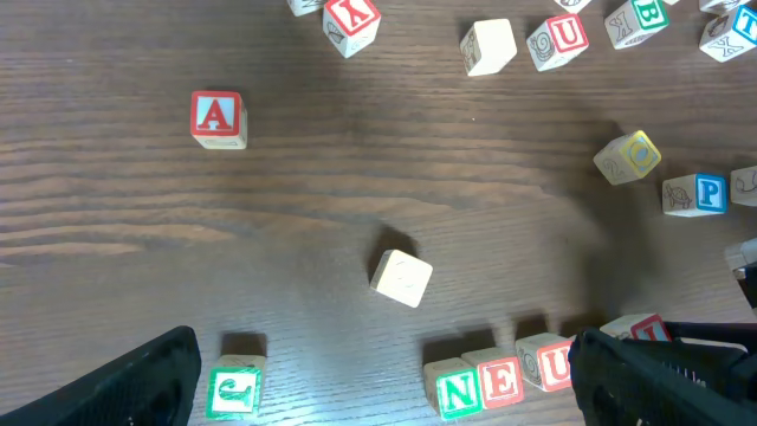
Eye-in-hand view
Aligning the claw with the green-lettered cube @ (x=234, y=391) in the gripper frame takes 3.4 inches left and 4.9 inches down.
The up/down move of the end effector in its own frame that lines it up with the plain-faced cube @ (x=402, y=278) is 3.1 inches down.
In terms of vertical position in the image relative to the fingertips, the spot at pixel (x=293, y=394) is further down.
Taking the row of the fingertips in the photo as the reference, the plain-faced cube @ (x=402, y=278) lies above it.
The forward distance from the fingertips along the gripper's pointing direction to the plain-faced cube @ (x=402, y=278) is 5.5 inches.
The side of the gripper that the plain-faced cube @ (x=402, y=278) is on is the right.
